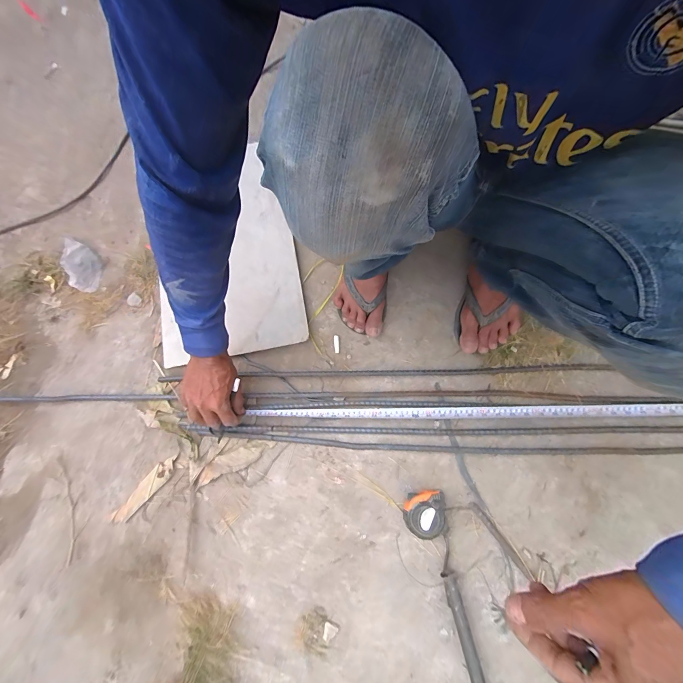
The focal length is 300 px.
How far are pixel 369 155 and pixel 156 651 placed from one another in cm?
69.5

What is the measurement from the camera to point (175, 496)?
0.524 m

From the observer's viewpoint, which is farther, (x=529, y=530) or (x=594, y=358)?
(x=594, y=358)

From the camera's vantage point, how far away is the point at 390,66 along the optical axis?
0.456 ft

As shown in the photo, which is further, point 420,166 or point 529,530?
point 529,530

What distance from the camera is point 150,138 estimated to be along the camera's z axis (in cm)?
27.5

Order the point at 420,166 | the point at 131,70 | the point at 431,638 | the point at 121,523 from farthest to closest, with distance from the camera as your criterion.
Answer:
1. the point at 121,523
2. the point at 431,638
3. the point at 131,70
4. the point at 420,166

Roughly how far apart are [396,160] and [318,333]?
48.3 cm

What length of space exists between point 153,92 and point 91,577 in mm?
680

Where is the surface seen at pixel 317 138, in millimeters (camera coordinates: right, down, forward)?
(-13, -110, 161)

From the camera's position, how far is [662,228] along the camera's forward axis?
20.9 cm

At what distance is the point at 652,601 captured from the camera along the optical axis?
0.180m

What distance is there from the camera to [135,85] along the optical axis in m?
0.237

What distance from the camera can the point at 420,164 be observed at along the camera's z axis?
0.158 m

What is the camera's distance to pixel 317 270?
0.637 m

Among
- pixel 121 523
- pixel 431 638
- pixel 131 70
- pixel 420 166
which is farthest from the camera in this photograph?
pixel 121 523

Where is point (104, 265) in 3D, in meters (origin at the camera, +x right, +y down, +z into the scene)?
(-0.534, -0.171, 0.673)

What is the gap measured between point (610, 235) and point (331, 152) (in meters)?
0.234

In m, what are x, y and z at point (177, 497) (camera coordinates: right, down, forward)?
(-0.289, 0.274, 0.524)

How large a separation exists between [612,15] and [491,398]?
49.6 cm

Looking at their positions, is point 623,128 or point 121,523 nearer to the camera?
point 623,128

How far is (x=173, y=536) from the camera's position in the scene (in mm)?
501

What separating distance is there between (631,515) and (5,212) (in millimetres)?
1429
